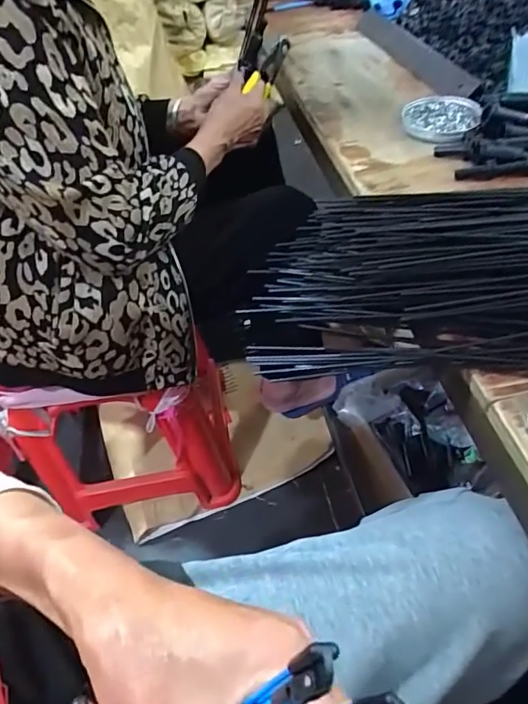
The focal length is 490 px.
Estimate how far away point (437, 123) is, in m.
0.56
